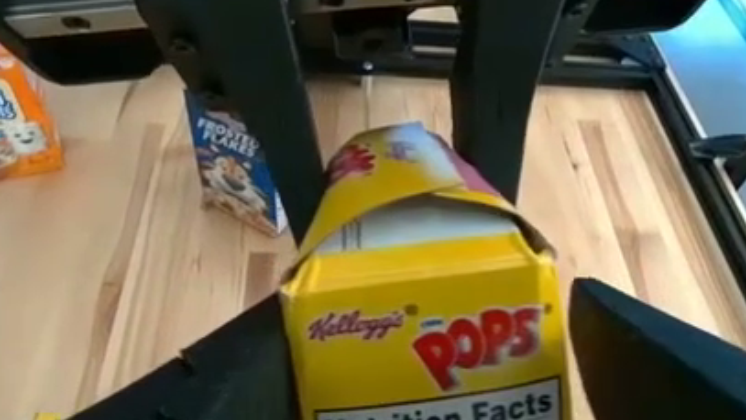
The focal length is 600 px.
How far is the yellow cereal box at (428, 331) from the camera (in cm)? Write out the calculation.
True span: about 3.9 cm
Edges: (290, 342), (564, 321)
Span in pixels = sqrt((564 - 290)^2 + (342 - 321)^2) = 275 px
Depth = focal length * true span / span in pixels = 600 * 3.9 / 275 = 8.5 cm
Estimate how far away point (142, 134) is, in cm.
53.2
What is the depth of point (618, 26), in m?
0.171
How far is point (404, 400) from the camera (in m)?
0.086
